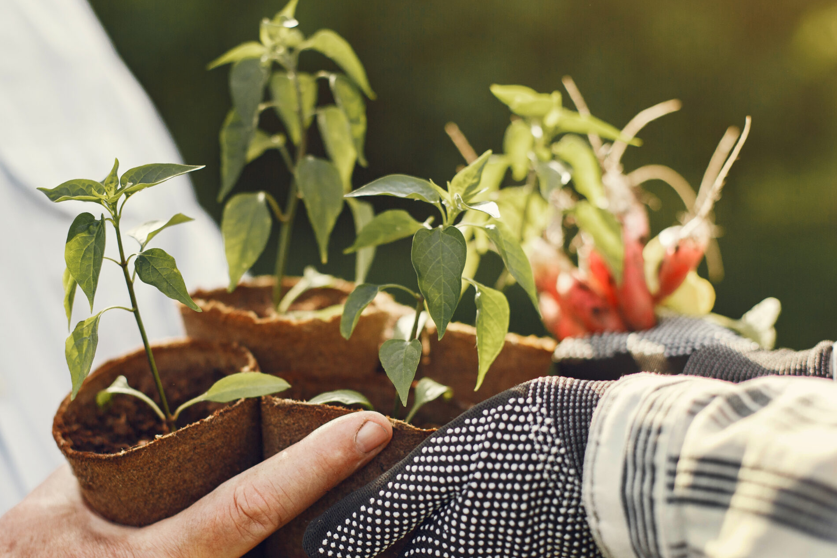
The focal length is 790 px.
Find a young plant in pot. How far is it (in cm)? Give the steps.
Position in the image: (310, 195)
Edge pixels: (290, 367), (293, 0)
Apparent span = √((293 − 290)² + (367 − 0)²) = 367 px
Physical span ≈ 16.8 cm
Distance from the camera = focal length × physical span / apparent span = 790 × 16.8 / 367 = 36.2 cm
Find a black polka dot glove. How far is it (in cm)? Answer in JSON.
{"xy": [467, 549], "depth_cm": 28.9}
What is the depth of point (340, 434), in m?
0.305
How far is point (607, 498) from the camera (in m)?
0.257
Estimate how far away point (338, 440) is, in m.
0.305
